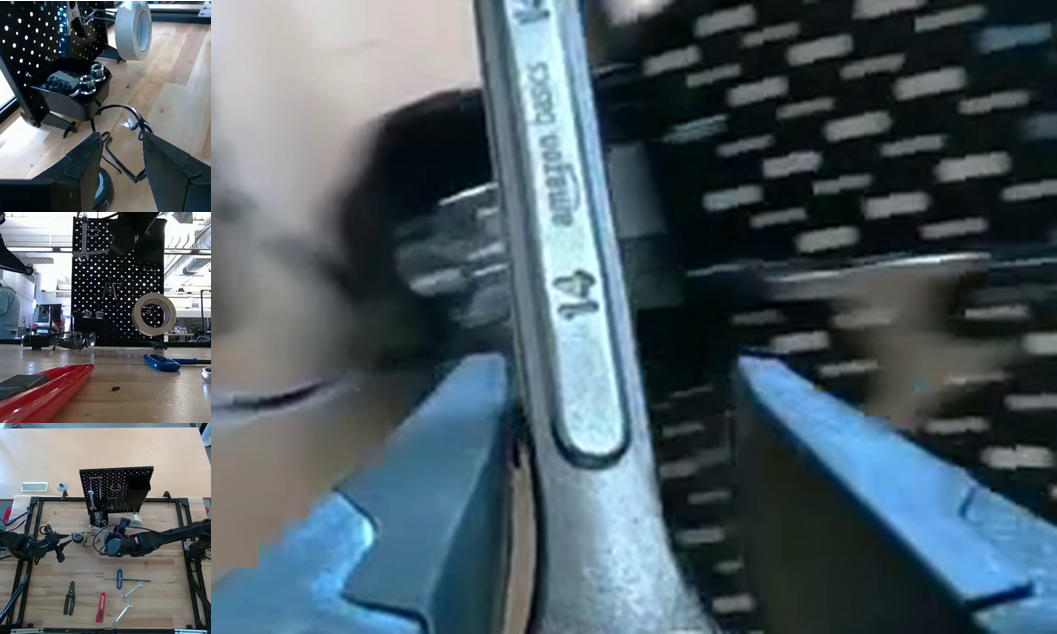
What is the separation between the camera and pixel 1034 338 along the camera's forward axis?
242 millimetres

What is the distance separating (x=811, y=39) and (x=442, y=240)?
12.3 centimetres

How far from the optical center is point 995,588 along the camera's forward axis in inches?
2.54

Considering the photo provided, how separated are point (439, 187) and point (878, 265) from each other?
0.382ft

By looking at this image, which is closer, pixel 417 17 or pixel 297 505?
pixel 297 505

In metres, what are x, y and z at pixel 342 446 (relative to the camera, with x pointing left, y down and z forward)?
(0.096, 0.042, 0.332)

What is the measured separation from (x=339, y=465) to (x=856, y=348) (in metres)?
0.170

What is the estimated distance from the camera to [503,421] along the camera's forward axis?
90mm

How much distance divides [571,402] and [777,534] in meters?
0.021

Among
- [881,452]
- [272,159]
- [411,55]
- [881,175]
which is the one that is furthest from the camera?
[411,55]

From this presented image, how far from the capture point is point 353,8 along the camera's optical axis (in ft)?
1.305

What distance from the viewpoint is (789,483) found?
0.087 metres

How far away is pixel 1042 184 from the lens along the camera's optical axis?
0.897ft

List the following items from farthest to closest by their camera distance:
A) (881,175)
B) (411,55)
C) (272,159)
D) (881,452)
1. (411,55)
2. (272,159)
3. (881,175)
4. (881,452)

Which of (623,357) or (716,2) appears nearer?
(623,357)

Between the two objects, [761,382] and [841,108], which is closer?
[761,382]

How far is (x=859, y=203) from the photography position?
304 mm

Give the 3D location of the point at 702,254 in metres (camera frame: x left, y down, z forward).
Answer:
(-0.021, -0.020, 0.324)

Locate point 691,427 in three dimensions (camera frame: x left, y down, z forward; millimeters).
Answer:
(-17, 34, 326)

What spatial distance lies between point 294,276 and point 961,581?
0.307 m

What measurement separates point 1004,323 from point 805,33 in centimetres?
10.9

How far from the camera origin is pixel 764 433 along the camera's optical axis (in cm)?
9.2

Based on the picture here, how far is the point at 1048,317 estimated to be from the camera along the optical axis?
254 millimetres
